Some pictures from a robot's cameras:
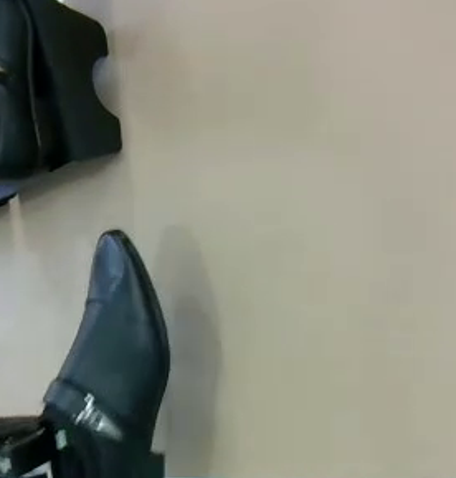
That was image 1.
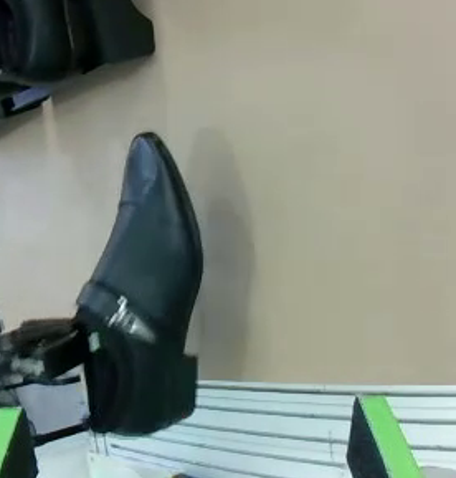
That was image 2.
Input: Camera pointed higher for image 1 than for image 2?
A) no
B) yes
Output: B)
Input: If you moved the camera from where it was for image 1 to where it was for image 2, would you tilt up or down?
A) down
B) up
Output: A)
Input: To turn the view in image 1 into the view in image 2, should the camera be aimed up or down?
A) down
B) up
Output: A)
